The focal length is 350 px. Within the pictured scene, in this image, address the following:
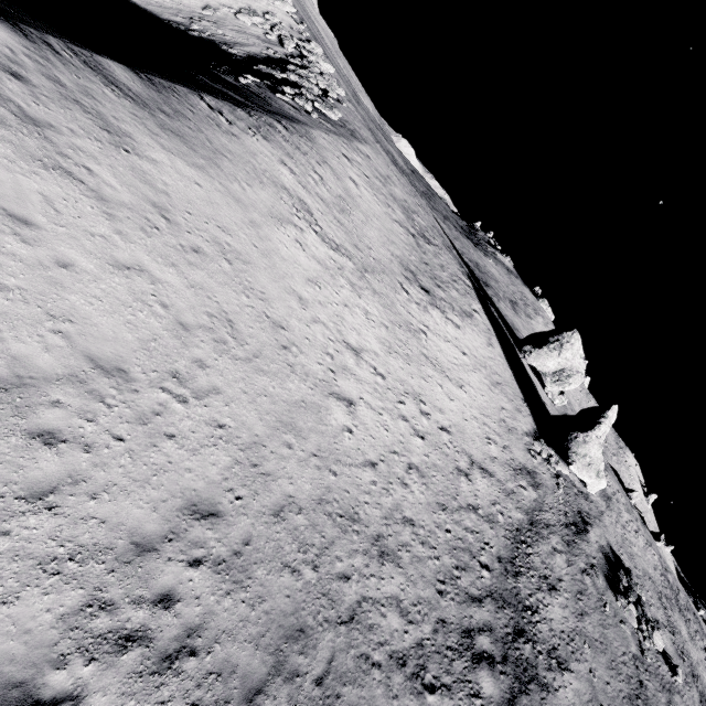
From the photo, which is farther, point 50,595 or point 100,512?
point 100,512

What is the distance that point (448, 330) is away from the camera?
2816 cm

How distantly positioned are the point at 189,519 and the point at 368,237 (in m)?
20.4

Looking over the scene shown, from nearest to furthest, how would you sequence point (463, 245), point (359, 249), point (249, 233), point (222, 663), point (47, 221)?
point (222, 663)
point (47, 221)
point (249, 233)
point (359, 249)
point (463, 245)

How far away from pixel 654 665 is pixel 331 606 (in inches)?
1024

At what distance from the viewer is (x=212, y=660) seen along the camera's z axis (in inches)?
298

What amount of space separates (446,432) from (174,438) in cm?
1586

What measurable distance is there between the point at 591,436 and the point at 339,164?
2995cm

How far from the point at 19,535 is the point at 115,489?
1613mm

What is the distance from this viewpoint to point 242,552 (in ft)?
30.1

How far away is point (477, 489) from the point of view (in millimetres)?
20484

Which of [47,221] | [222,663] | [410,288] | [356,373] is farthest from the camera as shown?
[410,288]

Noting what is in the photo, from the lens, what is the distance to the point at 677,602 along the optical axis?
113ft

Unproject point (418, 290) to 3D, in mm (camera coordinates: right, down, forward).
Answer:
(5064, -4809, 27234)

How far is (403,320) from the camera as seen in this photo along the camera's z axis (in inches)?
913

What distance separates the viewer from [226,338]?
11750 millimetres

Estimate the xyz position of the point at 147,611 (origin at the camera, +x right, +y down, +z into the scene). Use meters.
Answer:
(-4.12, 5.18, 7.06)

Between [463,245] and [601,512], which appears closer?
[601,512]

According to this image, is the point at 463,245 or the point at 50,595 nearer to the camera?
the point at 50,595

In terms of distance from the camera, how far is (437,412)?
21.4 meters

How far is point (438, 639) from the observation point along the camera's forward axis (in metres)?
13.2

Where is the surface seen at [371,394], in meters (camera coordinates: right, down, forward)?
(0.89, 2.01, 17.19)

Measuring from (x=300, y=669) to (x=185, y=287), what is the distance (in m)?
11.1
